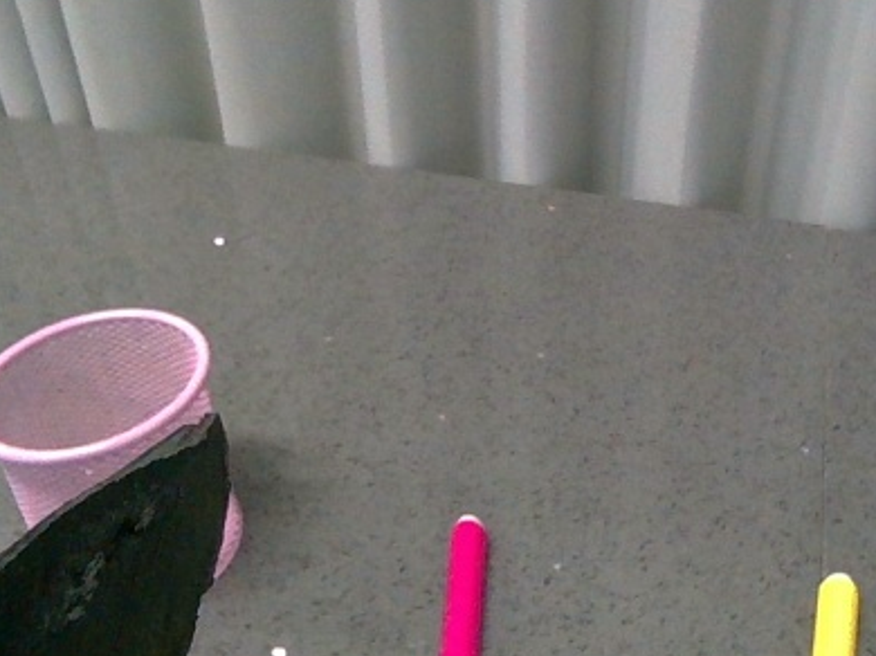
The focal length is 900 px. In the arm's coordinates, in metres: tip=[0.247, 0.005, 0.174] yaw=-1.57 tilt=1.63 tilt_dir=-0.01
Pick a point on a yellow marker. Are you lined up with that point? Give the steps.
Yellow marker: at (836, 634)
Going straight down, the gripper lands: below the image
Offset right in the image ≈ 0.109 m
Offset up in the image ≈ 0.166 m
Image right, in the arm's axes = (cos(yaw), sin(yaw)) = (cos(-1.57), sin(-1.57)) = (0.001, -1.000)
Image up, in the arm's axes = (-sin(yaw), cos(yaw)) = (1.000, 0.001)
Move = offset right * image right + offset up * image up = 0.109 * (0.001, -1.000) + 0.166 * (1.000, 0.001) = (0.166, -0.109) m
New position = tip + move = (0.247, 0.005) + (0.166, -0.109) = (0.413, -0.104) m
Length of the move = sqrt(0.166^2 + (-0.109)^2) = 0.199 m
Lined up (within 0.02 m)? 0.199 >= 0.02, so no
